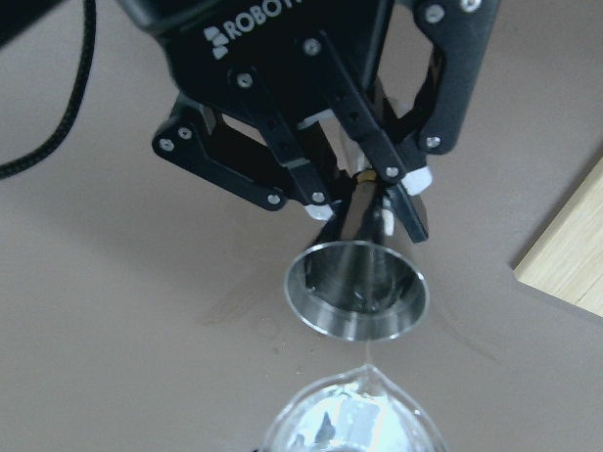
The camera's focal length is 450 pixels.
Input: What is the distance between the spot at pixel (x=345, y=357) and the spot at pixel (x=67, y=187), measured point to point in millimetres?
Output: 378
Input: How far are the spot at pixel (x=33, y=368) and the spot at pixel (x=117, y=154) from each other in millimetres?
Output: 405
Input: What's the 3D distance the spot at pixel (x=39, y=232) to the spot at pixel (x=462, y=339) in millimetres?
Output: 510
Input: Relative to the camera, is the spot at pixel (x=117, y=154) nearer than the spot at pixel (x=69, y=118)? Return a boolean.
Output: false
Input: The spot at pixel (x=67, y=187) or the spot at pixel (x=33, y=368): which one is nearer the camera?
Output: spot at pixel (x=67, y=187)
